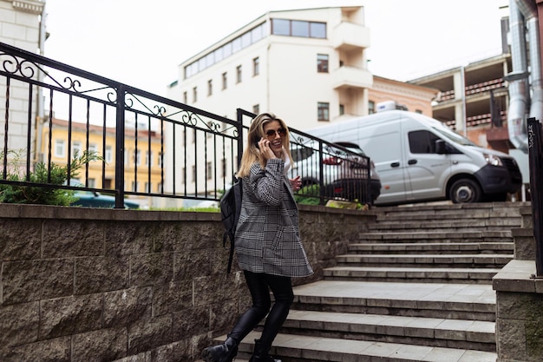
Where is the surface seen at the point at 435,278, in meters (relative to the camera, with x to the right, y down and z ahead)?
(2.13, 1.27, 6.79)

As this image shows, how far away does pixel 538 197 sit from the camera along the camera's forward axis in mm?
3686

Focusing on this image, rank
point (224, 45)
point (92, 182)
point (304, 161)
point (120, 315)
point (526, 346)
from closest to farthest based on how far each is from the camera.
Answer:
1. point (526, 346)
2. point (120, 315)
3. point (304, 161)
4. point (224, 45)
5. point (92, 182)

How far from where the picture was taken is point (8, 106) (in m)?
3.67

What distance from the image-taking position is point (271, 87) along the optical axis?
1336 inches

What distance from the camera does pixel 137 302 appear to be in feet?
14.1

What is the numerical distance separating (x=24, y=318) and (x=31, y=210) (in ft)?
2.31

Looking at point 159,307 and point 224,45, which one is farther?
point 224,45

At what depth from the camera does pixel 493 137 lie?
2336 cm

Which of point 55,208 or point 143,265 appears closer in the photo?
point 55,208

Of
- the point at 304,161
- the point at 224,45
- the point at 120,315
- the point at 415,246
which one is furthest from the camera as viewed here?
the point at 224,45

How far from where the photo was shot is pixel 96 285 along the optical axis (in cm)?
394

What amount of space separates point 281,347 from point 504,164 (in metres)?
8.46

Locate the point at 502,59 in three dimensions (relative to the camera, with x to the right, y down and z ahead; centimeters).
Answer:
(1535, -806, 3456)

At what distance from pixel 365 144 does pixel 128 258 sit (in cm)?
993

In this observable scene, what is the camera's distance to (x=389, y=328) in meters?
4.88

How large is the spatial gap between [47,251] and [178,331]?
5.25 feet

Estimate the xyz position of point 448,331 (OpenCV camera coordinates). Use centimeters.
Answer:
(157, 133, 461)

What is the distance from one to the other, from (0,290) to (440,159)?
10.3 m

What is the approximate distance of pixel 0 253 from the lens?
3.29 metres

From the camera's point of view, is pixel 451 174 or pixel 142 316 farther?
pixel 451 174

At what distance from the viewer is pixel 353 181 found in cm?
991

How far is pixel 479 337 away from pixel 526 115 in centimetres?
1348
